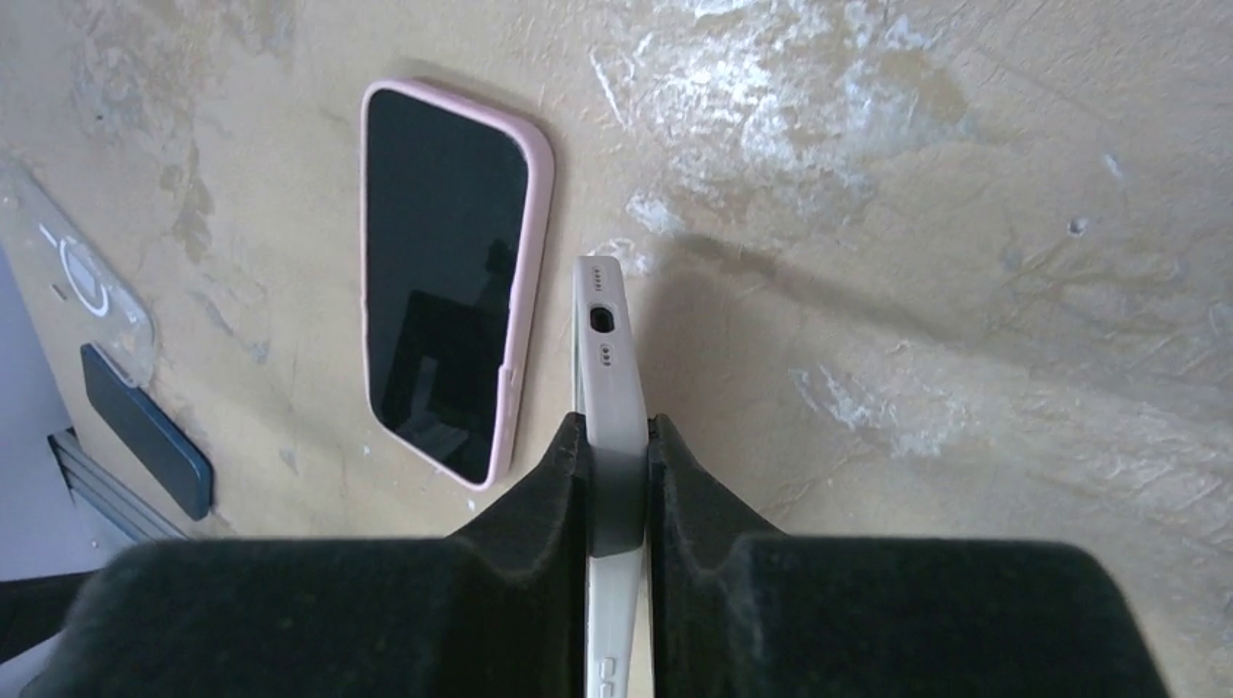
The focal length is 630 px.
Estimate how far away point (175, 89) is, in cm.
28.6
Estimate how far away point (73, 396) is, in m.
0.537
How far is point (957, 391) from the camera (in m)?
0.162
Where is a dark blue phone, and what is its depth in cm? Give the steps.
Location: (173, 458)
Opposite edges: (82, 356), (211, 503)
Apparent size = sqrt((211 - 82)^2 + (503 - 356)^2) = 196 px
Physical size ≈ 14.9 cm
Distance from the camera = focal length * physical size / apparent size = 630 * 14.9 / 196 = 47.9 cm
